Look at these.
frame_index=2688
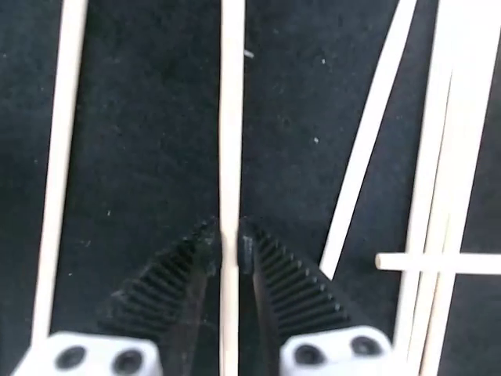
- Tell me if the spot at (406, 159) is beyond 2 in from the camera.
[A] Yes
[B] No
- [A] Yes
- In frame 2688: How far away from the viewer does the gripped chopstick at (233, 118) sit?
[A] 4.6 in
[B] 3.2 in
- [A] 4.6 in
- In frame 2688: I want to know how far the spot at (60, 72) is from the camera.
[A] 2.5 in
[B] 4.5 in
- [B] 4.5 in
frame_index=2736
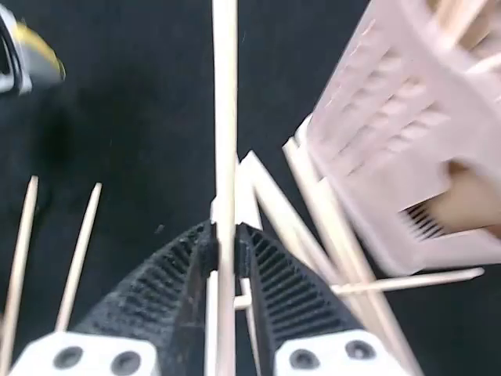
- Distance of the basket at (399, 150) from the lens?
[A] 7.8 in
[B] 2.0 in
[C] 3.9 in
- [A] 7.8 in
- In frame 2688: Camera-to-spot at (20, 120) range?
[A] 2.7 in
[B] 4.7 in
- [B] 4.7 in
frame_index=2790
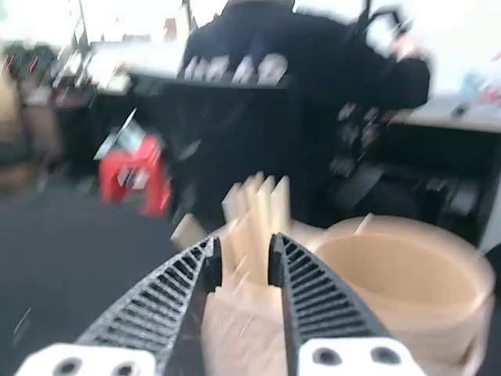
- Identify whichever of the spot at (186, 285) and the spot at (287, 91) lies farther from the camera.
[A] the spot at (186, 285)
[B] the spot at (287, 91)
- [B] the spot at (287, 91)
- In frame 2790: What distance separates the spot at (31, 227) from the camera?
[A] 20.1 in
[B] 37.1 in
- [A] 20.1 in
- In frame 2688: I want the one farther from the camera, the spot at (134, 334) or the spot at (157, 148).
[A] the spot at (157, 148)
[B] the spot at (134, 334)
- [A] the spot at (157, 148)
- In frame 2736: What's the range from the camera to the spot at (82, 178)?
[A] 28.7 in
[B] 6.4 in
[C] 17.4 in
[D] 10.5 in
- [D] 10.5 in
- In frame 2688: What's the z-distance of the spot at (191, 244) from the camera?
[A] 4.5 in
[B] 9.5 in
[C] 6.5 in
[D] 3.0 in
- [A] 4.5 in
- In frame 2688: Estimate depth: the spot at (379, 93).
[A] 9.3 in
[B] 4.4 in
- [B] 4.4 in
